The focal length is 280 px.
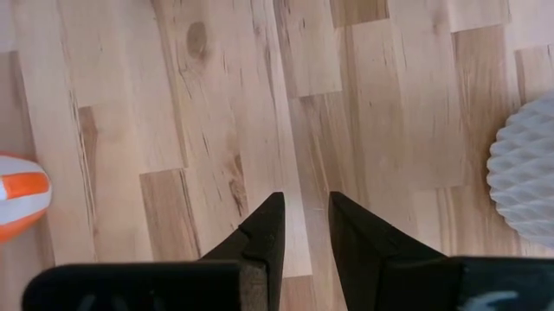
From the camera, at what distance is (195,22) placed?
0.227 m

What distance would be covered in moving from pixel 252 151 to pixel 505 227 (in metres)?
0.207

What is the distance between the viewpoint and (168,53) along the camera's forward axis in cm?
23.0

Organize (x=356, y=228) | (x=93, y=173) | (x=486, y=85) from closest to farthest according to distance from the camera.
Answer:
(x=356, y=228) → (x=486, y=85) → (x=93, y=173)

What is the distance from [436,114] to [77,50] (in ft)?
0.978

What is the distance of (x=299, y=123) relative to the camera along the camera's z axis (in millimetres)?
225

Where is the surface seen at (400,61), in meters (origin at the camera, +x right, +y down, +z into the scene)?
(0.093, -0.075, 0.218)

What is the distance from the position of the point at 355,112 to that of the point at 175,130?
0.147 m

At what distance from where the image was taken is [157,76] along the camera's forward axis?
23.1 cm

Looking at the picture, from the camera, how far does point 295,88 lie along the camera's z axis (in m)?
0.224

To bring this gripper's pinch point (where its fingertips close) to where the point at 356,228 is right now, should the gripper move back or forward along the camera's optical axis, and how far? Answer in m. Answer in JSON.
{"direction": "back", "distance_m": 0.034}

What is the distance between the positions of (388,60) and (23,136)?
0.312m

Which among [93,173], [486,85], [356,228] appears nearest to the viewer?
[356,228]

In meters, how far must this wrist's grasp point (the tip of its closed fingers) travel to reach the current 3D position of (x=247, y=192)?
0.127

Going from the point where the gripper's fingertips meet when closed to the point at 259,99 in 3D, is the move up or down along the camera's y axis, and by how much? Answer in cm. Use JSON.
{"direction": "up", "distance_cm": 6.5}

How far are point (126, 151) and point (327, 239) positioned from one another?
182 millimetres

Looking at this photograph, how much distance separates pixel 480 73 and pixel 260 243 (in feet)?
0.765

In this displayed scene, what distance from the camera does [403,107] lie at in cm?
21.9

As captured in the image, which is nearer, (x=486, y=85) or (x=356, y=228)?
(x=356, y=228)

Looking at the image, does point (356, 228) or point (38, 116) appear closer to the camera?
point (356, 228)

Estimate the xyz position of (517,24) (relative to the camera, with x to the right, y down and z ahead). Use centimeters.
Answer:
(17.9, -10.1, 21.1)

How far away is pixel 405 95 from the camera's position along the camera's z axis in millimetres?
219

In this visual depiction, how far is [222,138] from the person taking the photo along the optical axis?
229 millimetres

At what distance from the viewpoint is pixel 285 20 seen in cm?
22.3

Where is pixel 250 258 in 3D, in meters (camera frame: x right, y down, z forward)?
(-0.006, 0.021, 0.059)

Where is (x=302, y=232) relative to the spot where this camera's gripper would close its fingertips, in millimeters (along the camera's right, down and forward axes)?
(7, 43, 118)
